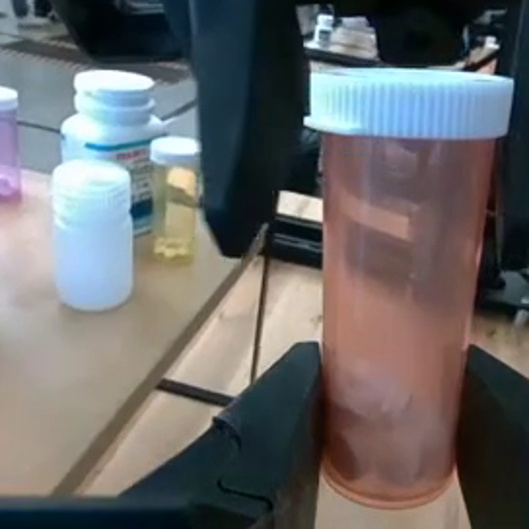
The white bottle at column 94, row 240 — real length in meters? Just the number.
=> 0.066
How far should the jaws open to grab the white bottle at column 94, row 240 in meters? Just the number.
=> 0.033
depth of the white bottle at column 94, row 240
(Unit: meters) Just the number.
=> 0.270
